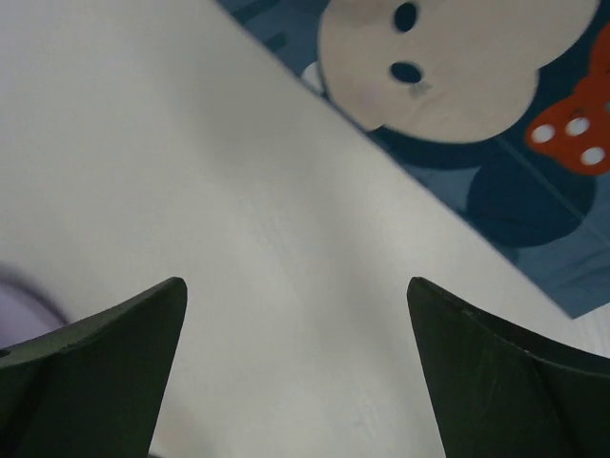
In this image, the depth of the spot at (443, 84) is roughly 0.21 metres.
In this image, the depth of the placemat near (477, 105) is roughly 0.21 metres.
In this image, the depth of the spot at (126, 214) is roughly 0.34 metres.
